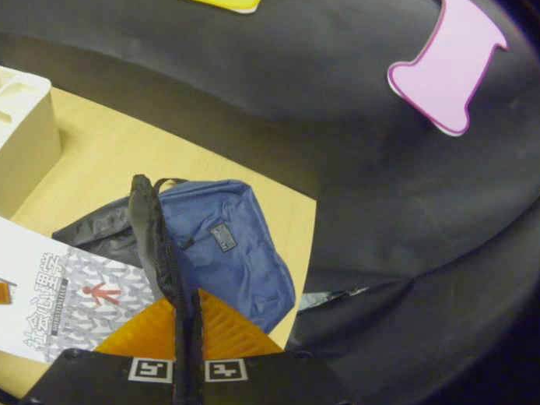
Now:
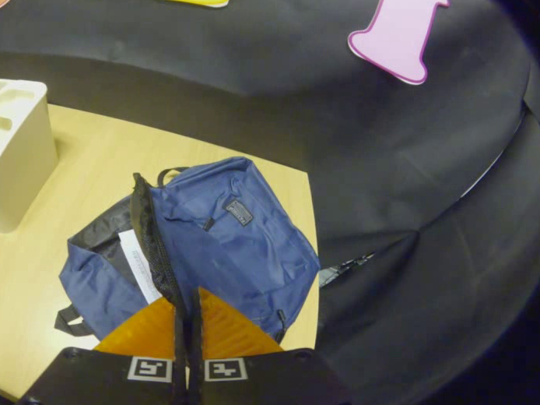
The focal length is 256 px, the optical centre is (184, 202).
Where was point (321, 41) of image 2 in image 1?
[357, 69]
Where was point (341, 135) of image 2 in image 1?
[358, 171]
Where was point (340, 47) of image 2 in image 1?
[377, 78]
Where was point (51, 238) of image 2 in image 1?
[42, 232]
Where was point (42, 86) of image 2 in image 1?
[46, 82]
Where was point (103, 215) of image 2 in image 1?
[89, 216]
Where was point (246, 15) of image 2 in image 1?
[275, 26]
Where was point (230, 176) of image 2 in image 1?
[223, 198]
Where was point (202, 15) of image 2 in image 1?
[227, 20]
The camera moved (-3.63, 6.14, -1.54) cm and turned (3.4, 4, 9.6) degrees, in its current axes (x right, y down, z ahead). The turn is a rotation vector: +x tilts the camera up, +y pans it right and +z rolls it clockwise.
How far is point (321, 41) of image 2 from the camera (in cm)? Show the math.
Same point in image 1: (357, 69)
Lens distortion: too large to triangulate
Depth ≈ 28.1 cm
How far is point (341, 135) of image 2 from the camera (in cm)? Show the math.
Same point in image 1: (358, 171)
Lens distortion: too large to triangulate
Depth ≈ 42.0 cm
